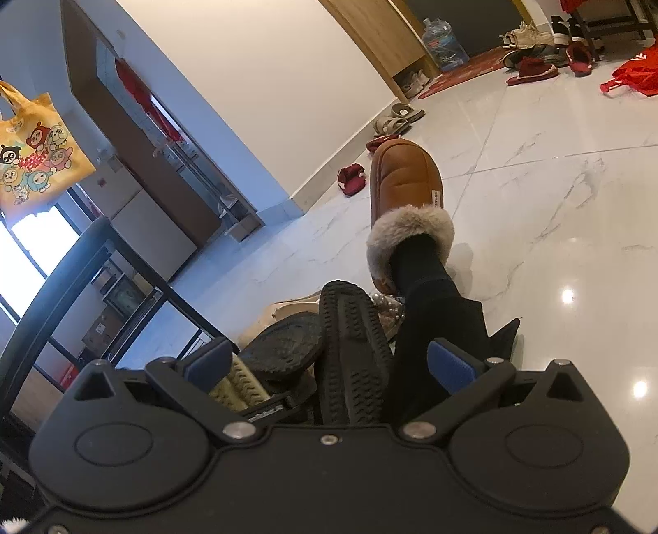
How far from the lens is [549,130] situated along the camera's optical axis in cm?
57.2

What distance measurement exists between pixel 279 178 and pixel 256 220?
0.503 metres

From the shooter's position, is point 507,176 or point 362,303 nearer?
point 362,303

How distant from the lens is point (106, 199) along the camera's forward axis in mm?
2256

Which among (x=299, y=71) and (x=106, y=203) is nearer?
(x=299, y=71)

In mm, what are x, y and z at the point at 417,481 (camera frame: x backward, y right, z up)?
(-42, 15, -36)

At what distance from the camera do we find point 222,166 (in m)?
1.395

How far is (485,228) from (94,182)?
10.138 feet

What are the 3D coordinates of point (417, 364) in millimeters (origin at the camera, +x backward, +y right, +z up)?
(-288, 87, -95)

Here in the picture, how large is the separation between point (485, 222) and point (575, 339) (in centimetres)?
31.0

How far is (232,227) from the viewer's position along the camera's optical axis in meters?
1.715

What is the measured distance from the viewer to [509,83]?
0.941m

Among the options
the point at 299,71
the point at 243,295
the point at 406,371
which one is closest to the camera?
the point at 406,371

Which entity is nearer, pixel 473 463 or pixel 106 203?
pixel 473 463

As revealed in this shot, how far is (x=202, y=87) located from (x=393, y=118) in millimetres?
902

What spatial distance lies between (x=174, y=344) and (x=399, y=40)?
2.389 m

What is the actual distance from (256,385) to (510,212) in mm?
508

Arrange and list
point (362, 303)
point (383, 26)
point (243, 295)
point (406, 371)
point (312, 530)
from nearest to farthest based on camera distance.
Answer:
point (312, 530) → point (406, 371) → point (362, 303) → point (243, 295) → point (383, 26)

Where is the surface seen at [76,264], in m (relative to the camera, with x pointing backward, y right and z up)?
(-0.469, -0.520, 0.011)

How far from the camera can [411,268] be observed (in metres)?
0.414

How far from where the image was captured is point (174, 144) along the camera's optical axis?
1440 millimetres

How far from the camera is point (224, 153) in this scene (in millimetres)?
1282

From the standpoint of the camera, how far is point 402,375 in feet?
0.981
